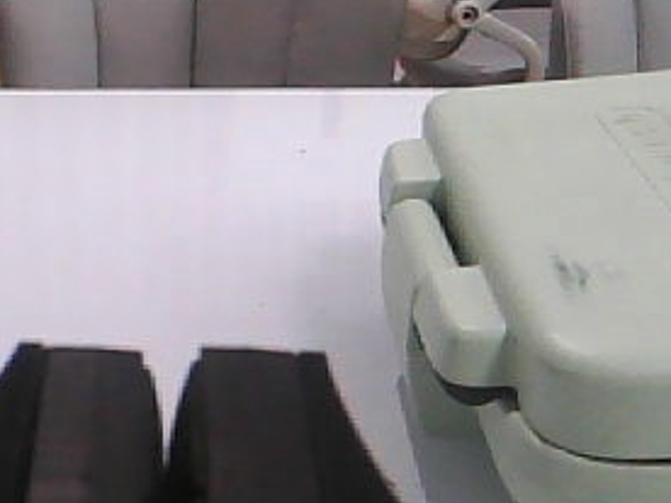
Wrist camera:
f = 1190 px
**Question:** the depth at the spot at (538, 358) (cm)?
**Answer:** 37.9 cm.

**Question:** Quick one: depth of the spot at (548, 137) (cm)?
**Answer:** 51.6 cm.

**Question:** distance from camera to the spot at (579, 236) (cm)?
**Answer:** 43.5 cm.

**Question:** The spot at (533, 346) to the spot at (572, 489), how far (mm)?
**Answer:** 43 mm.

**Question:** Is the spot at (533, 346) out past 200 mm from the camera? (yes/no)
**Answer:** Yes.

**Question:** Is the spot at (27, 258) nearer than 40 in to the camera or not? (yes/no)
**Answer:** Yes.

